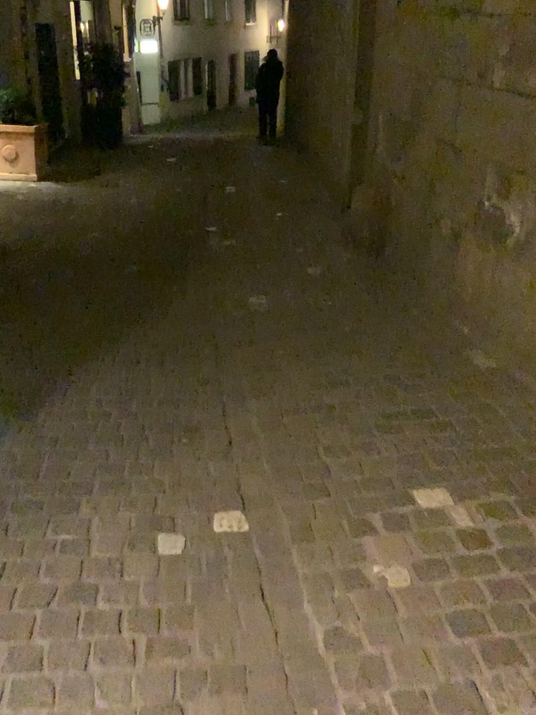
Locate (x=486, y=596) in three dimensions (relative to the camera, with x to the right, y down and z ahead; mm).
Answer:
(555, 606, 2113)

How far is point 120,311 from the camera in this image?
4218 millimetres

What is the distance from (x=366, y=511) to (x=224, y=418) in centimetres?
79

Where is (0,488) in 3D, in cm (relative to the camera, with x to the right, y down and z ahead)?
(-84, 41, 257)

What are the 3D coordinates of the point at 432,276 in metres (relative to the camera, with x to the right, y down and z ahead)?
(0.87, -0.43, 4.36)

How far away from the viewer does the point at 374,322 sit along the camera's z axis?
13.3 ft

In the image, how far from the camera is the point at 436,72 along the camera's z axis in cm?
418

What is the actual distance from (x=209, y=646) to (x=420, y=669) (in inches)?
19.4

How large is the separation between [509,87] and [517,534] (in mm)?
1941

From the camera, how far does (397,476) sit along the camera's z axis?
2690mm

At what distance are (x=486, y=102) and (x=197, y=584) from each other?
8.25 feet

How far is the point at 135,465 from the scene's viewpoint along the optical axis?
2752 millimetres

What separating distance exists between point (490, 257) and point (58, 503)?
2163mm

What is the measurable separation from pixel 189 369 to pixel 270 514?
3.86 feet

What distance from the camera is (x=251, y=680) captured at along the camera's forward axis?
1861 mm

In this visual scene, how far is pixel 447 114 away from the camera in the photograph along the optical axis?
4049 millimetres

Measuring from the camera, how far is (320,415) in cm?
313

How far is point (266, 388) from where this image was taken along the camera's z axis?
3.36m
